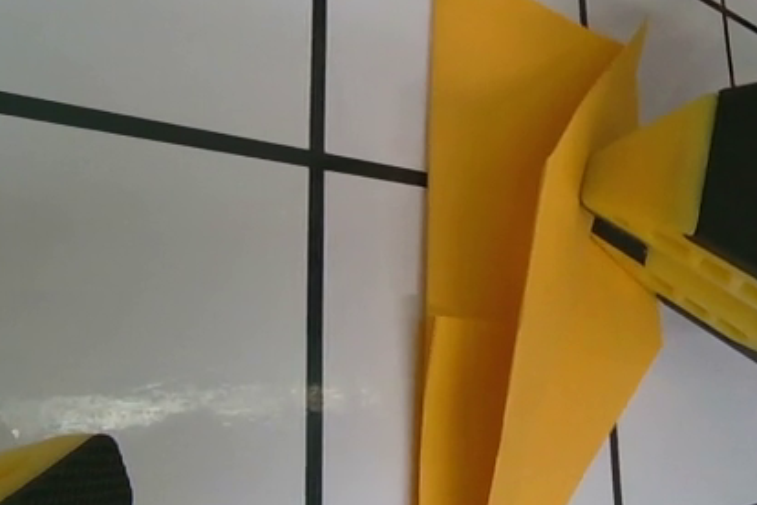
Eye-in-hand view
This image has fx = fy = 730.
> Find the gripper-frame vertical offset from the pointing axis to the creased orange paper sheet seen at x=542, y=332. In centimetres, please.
The TCP, moving up or down in the end effector's frame to center on the creased orange paper sheet seen at x=542, y=332, needs to go 4.0 centimetres down.
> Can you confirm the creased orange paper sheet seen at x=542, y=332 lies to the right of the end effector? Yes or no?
yes
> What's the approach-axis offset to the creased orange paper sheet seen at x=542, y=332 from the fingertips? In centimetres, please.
The axial distance from the jaws to the creased orange paper sheet seen at x=542, y=332 is 8.6 centimetres.
